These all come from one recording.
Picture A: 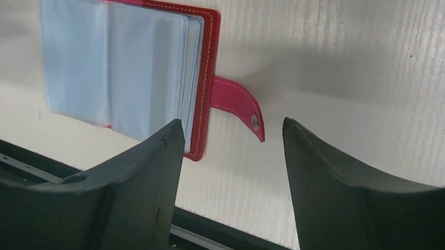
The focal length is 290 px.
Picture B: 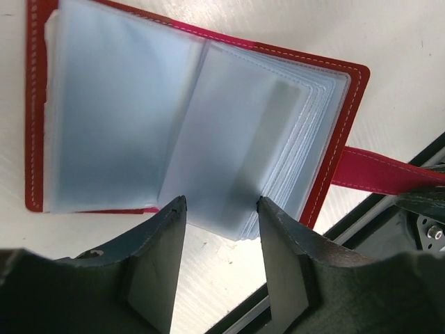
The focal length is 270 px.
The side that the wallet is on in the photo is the left.
